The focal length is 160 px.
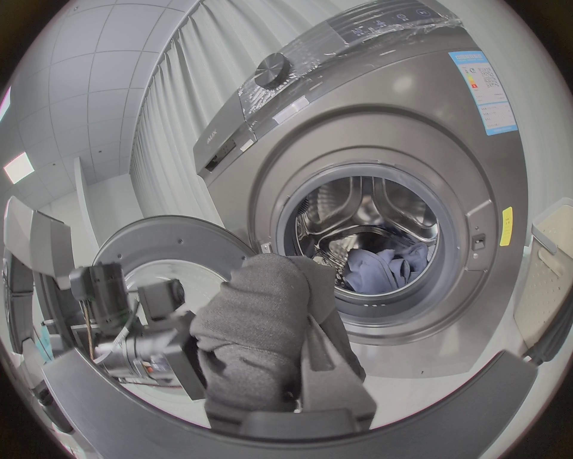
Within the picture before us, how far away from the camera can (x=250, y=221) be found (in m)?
0.340

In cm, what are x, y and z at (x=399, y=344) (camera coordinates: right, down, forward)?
(25.1, 25.8, 25.0)

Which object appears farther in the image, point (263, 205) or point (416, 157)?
point (263, 205)

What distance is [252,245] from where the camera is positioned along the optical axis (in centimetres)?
36.5

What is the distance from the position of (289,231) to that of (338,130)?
0.200 meters

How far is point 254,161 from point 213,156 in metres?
0.113

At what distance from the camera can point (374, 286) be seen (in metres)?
0.358

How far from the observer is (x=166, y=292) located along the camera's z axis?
10.6cm

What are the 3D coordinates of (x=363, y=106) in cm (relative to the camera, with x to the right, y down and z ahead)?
(9.4, -15.2, 15.0)

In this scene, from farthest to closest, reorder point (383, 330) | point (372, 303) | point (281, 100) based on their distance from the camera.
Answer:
point (372, 303) > point (383, 330) > point (281, 100)

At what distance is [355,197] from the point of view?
46.9cm

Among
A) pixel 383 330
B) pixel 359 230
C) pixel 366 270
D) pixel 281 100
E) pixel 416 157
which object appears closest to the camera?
pixel 416 157

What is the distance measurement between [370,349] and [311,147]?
18.45 inches

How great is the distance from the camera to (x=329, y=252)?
0.620 m

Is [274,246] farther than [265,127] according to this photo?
Yes

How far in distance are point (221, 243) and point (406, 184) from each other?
12.64 inches

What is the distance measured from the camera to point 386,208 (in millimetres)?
431

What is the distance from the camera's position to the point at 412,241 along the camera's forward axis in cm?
43.2

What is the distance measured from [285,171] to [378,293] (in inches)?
14.14

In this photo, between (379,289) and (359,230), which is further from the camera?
(359,230)

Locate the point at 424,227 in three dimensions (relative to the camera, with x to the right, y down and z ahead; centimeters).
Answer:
(44.0, -0.5, 40.1)

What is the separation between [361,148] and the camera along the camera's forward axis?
18.3 cm

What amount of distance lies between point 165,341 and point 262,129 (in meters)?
0.300
